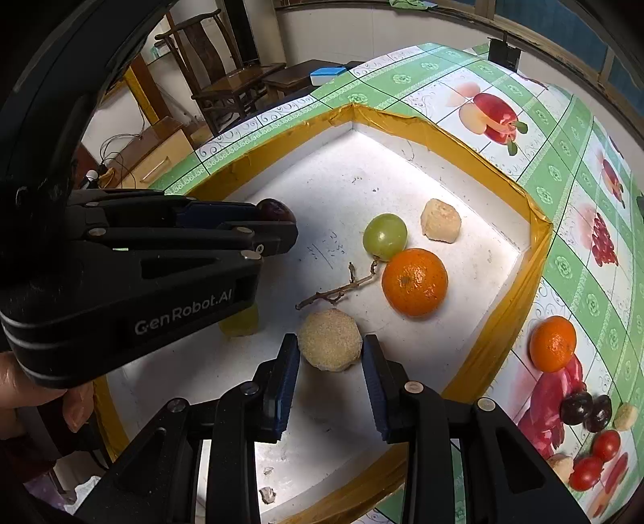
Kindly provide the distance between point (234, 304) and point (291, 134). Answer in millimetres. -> 149
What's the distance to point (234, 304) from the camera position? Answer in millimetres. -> 68
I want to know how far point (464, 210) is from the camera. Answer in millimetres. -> 161
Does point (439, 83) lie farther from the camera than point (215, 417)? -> yes
